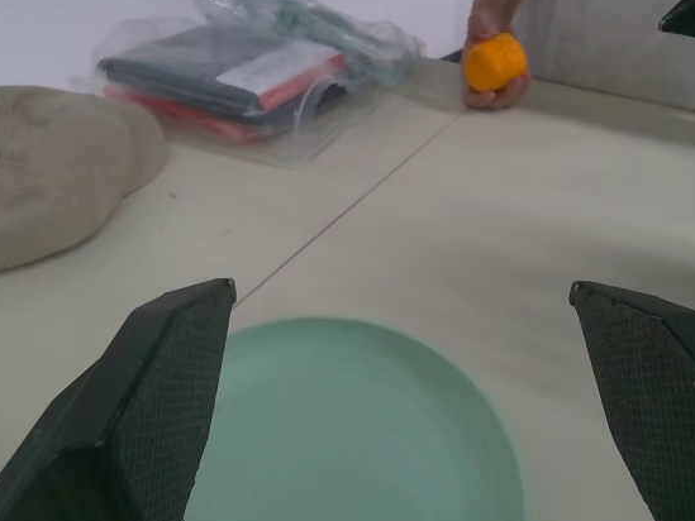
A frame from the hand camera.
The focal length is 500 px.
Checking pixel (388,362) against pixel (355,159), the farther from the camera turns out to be pixel (355,159).
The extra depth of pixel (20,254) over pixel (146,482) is 295mm.
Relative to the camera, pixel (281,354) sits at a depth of 291mm.
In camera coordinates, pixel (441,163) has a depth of 499mm.
